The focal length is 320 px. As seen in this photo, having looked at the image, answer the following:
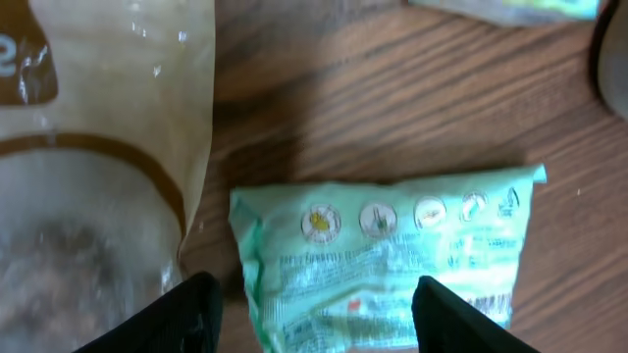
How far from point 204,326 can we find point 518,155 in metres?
0.138

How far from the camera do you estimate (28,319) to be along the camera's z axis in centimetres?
10.0

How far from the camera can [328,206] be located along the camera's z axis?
108 mm

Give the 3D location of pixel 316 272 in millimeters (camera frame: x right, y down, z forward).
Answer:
(1, 33, 110)

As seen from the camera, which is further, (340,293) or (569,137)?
(569,137)

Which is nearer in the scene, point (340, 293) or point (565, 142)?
point (340, 293)

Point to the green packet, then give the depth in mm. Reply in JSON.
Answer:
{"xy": [392, 265], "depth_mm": 115}

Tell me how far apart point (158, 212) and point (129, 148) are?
2.2 centimetres

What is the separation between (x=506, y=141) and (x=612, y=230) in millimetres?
90

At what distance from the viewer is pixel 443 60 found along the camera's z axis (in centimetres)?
11.6

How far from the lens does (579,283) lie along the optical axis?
174 millimetres

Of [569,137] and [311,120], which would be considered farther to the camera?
[569,137]

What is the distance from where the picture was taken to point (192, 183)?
0.375 ft

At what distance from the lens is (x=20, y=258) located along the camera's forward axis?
0.096 metres

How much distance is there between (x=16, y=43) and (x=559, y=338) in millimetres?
282

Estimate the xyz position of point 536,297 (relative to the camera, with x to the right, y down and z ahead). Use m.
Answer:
(0.121, 0.066, 0.172)

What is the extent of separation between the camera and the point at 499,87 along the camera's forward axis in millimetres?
124

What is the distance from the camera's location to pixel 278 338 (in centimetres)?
11.4
